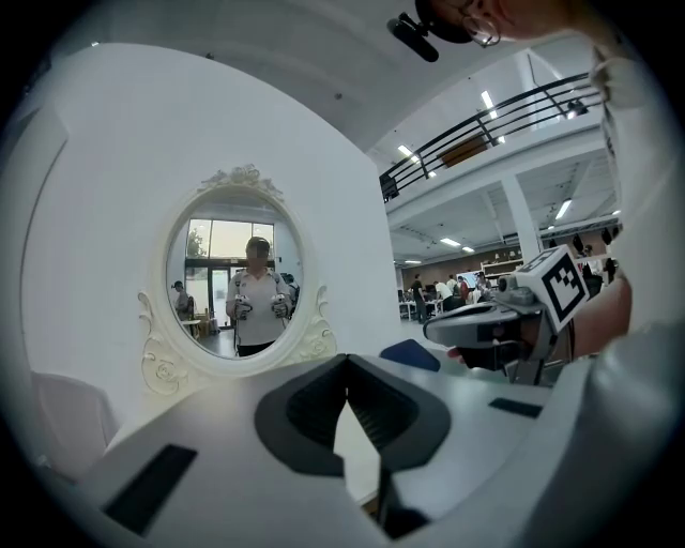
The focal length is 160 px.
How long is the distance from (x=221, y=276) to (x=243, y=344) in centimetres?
21.9

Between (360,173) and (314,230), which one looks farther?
(360,173)

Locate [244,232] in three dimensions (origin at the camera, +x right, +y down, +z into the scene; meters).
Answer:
(-0.329, -0.139, 0.482)

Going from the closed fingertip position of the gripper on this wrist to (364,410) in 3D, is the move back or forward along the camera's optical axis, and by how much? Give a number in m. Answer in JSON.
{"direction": "back", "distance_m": 0.028}

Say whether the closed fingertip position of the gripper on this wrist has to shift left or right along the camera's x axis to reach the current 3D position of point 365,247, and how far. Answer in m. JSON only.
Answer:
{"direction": "right", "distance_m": 0.101}

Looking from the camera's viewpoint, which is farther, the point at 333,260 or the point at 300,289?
the point at 333,260

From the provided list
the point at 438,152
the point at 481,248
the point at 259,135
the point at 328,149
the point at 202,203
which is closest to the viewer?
the point at 202,203

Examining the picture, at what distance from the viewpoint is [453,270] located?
4.941m

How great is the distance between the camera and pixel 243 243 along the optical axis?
48.0 cm

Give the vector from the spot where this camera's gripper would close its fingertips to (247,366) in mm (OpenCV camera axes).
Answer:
(-295, 225, 297)

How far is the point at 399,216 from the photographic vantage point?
2.775m

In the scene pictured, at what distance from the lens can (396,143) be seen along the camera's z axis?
353.9cm

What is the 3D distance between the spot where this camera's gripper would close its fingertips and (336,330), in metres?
0.523

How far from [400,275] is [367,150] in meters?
3.972

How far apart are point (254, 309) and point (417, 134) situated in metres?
5.041

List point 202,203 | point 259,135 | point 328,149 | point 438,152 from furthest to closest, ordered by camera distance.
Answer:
point 438,152, point 328,149, point 259,135, point 202,203

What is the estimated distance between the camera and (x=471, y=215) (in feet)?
8.564

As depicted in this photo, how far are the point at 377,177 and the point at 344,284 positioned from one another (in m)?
0.799

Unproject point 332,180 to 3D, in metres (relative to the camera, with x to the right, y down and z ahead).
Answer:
(-0.051, -0.447, 0.703)

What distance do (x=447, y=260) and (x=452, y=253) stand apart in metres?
0.305

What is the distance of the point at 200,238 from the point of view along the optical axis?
39.5 centimetres

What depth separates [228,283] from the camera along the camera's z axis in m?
0.439

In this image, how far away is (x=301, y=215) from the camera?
0.575 metres

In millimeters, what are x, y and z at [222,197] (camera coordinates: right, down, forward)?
(-395, -252, 427)

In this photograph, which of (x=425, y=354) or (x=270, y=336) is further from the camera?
(x=425, y=354)

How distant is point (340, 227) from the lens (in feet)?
2.276

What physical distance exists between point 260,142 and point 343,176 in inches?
16.49
